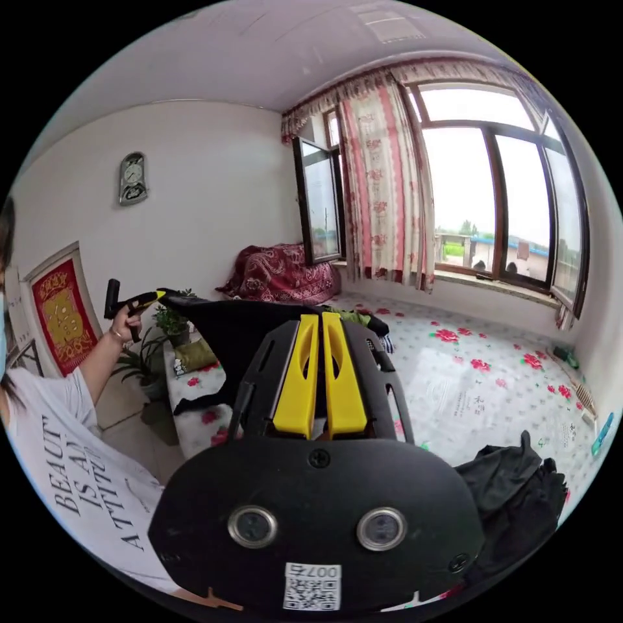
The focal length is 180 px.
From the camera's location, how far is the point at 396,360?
1296 millimetres

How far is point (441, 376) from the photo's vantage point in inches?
42.31

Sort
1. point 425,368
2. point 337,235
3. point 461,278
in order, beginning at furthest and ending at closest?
1. point 337,235
2. point 461,278
3. point 425,368

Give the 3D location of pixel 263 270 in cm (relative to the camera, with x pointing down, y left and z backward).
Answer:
(-56.1, 59.5, -203.9)

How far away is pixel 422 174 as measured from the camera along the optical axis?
1386 millimetres

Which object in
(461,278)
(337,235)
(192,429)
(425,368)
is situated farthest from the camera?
(337,235)

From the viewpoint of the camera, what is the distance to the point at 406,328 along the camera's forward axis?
5.644 feet

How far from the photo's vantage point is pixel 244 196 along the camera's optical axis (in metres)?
2.02

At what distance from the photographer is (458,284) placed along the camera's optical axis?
1633mm

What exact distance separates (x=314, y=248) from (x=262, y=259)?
79.0 centimetres

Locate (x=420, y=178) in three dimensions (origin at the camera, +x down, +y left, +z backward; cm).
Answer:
(-151.7, -115.0, -142.5)

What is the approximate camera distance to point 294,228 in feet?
8.76

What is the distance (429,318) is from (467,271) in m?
0.79

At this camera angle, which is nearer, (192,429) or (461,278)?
(192,429)

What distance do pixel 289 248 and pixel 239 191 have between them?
1.06m

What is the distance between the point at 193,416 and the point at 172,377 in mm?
532

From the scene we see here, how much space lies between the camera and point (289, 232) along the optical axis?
8.638ft

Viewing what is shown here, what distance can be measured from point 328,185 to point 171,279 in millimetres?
2594

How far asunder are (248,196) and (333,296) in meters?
1.86

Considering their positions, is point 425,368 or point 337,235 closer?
point 425,368

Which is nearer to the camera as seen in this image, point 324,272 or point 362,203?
point 362,203

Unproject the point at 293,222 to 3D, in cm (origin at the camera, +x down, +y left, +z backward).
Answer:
(-150.1, 33.2, -263.7)

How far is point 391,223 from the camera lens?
6.132 feet
